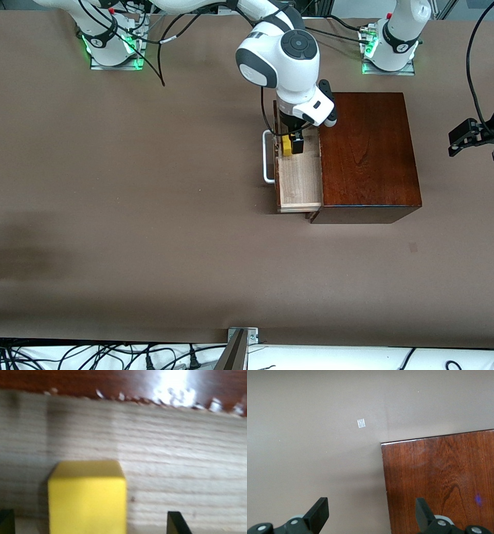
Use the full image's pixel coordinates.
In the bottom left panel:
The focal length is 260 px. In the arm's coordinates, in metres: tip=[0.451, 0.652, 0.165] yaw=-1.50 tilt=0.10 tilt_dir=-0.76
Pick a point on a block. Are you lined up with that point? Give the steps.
Block: at (87, 503)
Spot straight below the gripper: (93, 516)
Error right in the image ≈ -0.003 m
Error up in the image ≈ 0.008 m
Image right, in the arm's axes = (cos(yaw), sin(yaw)) = (cos(-1.50), sin(-1.50)) = (0.071, -0.997)
Image up, in the arm's axes = (-sin(yaw), cos(yaw)) = (0.997, 0.071)
Move = error right × image right + error up × image up = -0.003 × (0.071, -0.997) + 0.008 × (0.997, 0.071) = (0.008, 0.004) m
New position = tip + move = (0.451, 0.652) + (0.008, 0.004) = (0.459, 0.656) m
Distance to move = √(0.008² + 0.004²) = 0.009 m
Lined up (within 0.02 m)? 0.009 < 0.02, so yes
